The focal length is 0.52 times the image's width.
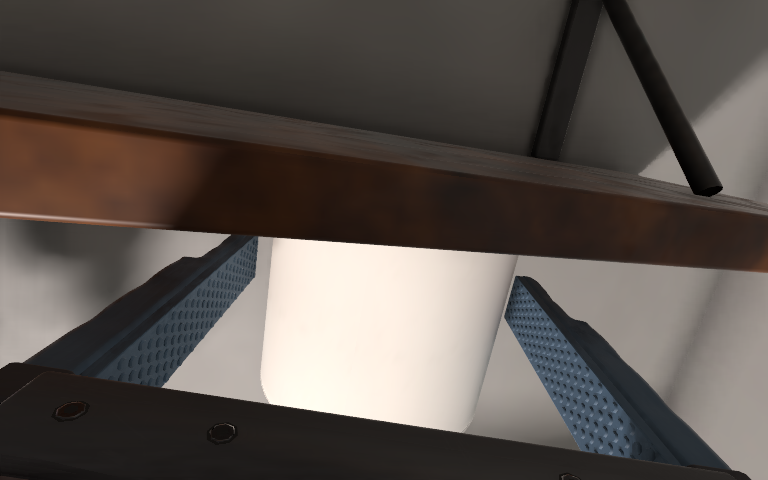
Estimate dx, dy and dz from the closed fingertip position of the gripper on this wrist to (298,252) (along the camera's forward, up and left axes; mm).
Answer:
(-55, 13, 32)

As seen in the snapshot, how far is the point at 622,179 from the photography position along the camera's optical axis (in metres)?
0.194

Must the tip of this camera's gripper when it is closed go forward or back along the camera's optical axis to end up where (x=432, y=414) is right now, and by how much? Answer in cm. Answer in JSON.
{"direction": "back", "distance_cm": 4.5}

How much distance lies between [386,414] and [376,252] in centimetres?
6.5

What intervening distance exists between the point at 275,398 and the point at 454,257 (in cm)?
10.0

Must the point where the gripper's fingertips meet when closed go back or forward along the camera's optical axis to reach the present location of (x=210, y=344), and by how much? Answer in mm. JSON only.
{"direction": "forward", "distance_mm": 45}

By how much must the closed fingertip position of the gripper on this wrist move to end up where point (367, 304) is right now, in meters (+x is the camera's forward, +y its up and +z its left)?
(-0.064, -0.004, 0.006)

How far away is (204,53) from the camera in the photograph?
0.664 feet

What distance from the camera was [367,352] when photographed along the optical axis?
148mm

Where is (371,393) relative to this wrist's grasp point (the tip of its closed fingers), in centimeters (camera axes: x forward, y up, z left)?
(-5.5, -3.9, 0.5)

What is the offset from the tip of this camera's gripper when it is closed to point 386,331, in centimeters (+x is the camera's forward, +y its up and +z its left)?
(-6.2, -1.4, 0.0)

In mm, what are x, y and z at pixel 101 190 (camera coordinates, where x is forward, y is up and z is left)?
(77, 9, 53)

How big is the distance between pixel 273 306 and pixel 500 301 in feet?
0.309

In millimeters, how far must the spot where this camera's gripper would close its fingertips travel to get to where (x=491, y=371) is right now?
169

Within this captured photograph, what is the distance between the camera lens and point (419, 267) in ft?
0.454

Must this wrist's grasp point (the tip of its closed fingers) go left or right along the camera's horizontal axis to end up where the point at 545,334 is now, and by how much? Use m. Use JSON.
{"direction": "right", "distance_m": 0.064}

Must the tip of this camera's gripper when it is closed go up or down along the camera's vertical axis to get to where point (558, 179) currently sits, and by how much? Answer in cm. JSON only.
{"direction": "up", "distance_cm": 3.7}

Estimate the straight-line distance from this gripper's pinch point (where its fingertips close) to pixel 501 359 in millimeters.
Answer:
168

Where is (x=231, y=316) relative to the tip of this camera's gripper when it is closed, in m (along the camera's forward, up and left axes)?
(0.043, -0.029, 0.094)

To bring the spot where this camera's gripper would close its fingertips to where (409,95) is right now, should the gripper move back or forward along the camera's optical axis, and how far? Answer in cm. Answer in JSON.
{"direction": "forward", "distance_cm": 3.0}
